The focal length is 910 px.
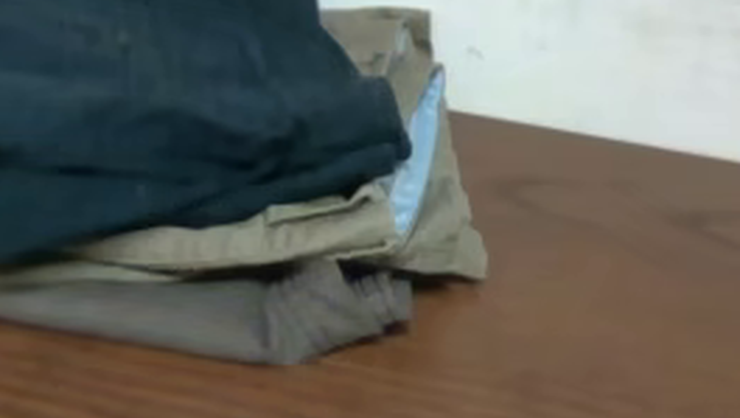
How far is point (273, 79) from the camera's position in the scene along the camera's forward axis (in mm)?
434

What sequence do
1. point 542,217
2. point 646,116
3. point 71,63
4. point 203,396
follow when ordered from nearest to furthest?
point 203,396 < point 71,63 < point 542,217 < point 646,116

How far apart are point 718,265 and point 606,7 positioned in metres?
0.18

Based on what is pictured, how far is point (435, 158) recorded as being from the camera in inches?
18.65

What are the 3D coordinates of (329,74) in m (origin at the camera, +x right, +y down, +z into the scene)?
(-0.019, -0.064, 0.441)

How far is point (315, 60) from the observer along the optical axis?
1.508ft

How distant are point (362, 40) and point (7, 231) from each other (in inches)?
9.86

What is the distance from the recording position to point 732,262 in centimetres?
49.8

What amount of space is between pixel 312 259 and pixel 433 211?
0.266 feet

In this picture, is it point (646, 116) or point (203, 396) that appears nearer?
point (203, 396)

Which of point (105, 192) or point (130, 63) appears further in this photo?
point (130, 63)

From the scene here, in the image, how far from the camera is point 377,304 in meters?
0.38

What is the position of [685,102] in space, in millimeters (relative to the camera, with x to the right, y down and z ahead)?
(210, -71, 598)

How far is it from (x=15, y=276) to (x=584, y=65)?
38.0cm

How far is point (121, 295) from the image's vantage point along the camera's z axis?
0.37 metres

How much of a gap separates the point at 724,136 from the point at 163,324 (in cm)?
41.3

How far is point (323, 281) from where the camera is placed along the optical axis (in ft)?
1.20

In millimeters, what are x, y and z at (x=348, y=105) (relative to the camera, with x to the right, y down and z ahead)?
(-9, -46, 410)

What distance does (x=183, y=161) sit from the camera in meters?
0.38

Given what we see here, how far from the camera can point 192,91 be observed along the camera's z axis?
404 millimetres

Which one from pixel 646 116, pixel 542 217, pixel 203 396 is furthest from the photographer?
pixel 646 116

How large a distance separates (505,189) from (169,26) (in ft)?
0.68

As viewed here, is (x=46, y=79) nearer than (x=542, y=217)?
Yes
